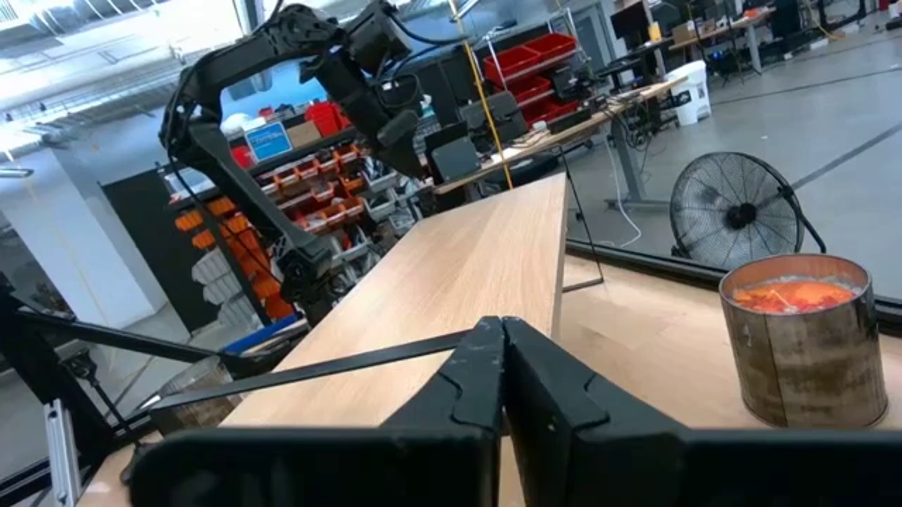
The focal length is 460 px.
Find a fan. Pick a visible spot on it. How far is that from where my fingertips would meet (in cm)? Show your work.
Where the fingertips would meet: at (498, 336), depth ≈ 10.9 cm
Fan: at (737, 218), depth ≈ 173.3 cm
Forward = object depth - fingertip depth = 173.3 - 10.9 = 162.4 cm
Right of the fingertips ≈ 107.2 cm
Down from the fingertips ≈ -17.0 cm
Straight-line distance = √(forward² + right² + down²) = √(162.4² + 107.2² + (-17.0)²) = 195.3 cm
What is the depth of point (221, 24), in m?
3.84
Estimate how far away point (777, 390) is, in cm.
28.1
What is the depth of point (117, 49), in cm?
382.2
